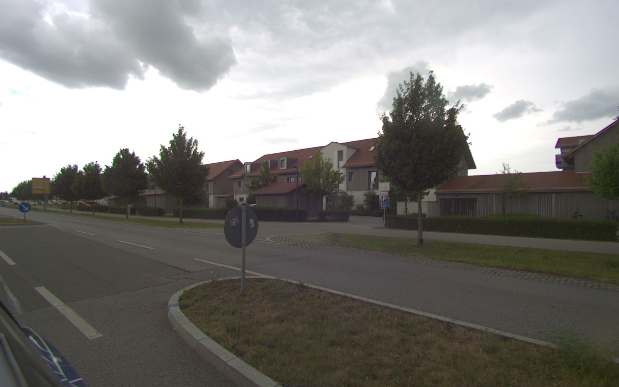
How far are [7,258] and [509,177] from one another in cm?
3177

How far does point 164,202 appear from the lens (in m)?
42.3

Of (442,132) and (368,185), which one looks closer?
(442,132)

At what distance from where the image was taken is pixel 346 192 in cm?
4083

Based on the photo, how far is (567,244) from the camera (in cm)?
1186

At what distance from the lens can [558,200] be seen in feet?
86.9

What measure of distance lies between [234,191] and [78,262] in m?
50.0

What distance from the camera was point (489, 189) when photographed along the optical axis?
30361 mm

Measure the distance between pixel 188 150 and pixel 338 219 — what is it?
43.6 feet

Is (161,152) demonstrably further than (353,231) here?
Yes

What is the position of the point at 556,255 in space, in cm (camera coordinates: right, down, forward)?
(784, 191, 1000)

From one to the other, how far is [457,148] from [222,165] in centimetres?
6184

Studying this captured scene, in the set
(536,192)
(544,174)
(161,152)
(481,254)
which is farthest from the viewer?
(544,174)

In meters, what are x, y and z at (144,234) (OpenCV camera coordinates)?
(-7.55, 1.91, 15.18)

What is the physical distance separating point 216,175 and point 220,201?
5.83 metres

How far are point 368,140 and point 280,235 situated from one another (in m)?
31.5

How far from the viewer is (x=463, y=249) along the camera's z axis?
38.1 feet

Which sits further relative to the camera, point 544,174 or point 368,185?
point 368,185

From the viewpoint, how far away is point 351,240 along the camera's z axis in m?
14.2

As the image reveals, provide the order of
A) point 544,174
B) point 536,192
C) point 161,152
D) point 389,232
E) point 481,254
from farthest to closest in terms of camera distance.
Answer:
1. point 544,174
2. point 536,192
3. point 161,152
4. point 389,232
5. point 481,254

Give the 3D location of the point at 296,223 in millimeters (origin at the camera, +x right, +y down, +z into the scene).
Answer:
(-674, 2355, 24817)

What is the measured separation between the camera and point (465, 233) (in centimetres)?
1657

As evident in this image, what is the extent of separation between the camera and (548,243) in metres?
12.3
